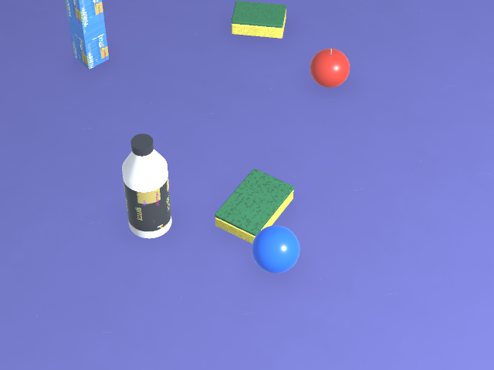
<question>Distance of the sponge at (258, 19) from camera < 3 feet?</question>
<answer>No</answer>
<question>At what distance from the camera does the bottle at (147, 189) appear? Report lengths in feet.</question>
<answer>In camera coordinates, the bottle at (147, 189) has a depth of 5.1 feet.</answer>
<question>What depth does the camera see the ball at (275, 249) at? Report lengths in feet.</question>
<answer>The estimated depth of the ball at (275, 249) from the camera is 5.0 feet.</answer>
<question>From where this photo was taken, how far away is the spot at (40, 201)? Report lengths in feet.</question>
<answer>The camera sees the spot at (40, 201) at a depth of 5.5 feet.</answer>
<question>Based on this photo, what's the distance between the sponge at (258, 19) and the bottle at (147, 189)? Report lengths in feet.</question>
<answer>The sponge at (258, 19) and the bottle at (147, 189) are 1.6 feet apart.</answer>
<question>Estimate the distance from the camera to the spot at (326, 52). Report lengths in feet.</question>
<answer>The distance between the lens and the spot at (326, 52) is 5.9 feet.</answer>
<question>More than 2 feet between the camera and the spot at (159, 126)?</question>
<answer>Yes</answer>
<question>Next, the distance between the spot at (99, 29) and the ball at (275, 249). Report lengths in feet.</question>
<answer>The segment joining the spot at (99, 29) and the ball at (275, 249) has a length of 1.7 feet.</answer>
